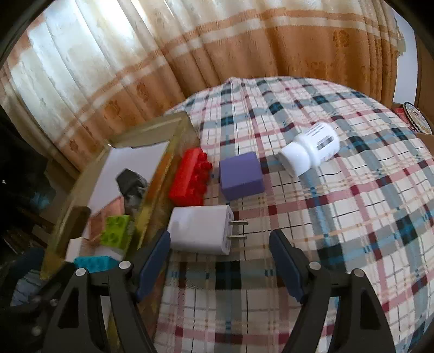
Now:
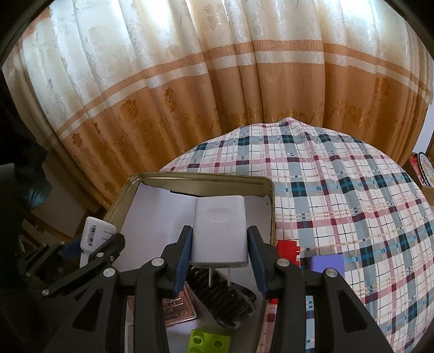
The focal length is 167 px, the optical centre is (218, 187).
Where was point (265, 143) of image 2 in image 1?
[206, 99]
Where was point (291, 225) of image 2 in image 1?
[215, 145]
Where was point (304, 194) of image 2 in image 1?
[231, 122]
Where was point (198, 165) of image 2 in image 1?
hidden
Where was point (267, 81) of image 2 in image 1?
[216, 56]
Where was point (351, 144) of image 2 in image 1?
[289, 81]
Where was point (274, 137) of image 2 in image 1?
[215, 93]
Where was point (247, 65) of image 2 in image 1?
[197, 48]
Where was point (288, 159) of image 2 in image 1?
[221, 104]
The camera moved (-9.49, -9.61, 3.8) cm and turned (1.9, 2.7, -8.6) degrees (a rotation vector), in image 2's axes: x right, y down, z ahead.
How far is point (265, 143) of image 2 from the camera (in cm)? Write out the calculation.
Match in image 1: (206, 99)
Lens distortion: too large to triangulate
Depth ~ 27.6 cm
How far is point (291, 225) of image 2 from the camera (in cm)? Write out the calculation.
Match in image 1: (215, 145)
Lens distortion: too large to triangulate
Depth ~ 18.5 cm
